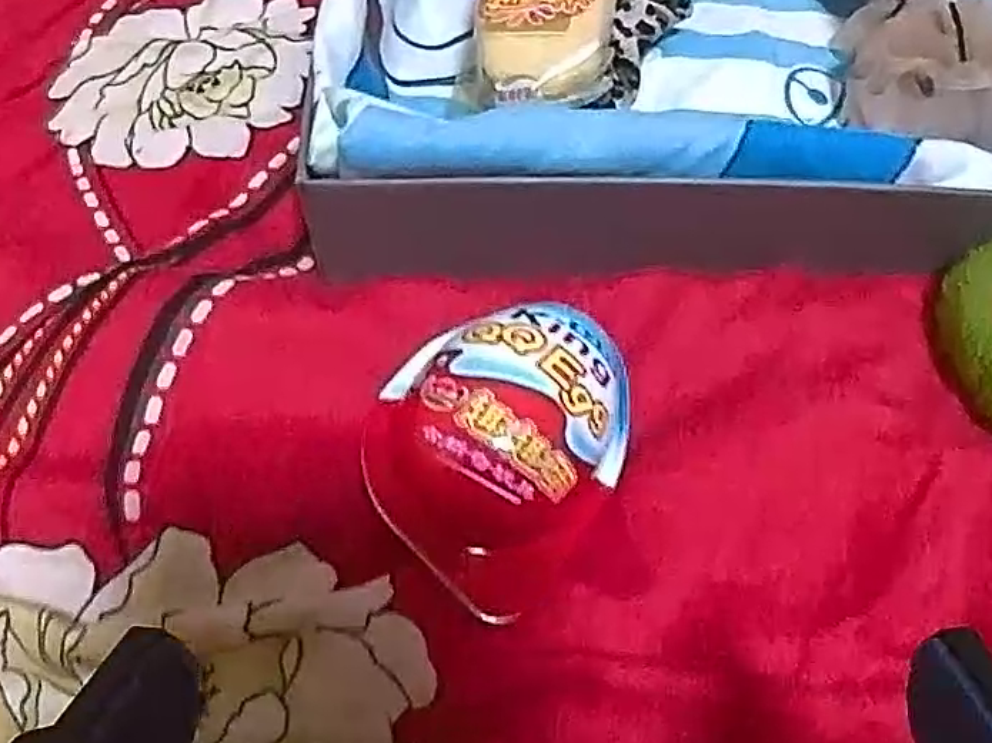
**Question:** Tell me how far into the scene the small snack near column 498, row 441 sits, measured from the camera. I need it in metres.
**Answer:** It's roughly 0.174 metres from the lens.

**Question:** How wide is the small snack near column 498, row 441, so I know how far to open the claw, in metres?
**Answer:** Maybe 0.063 metres.

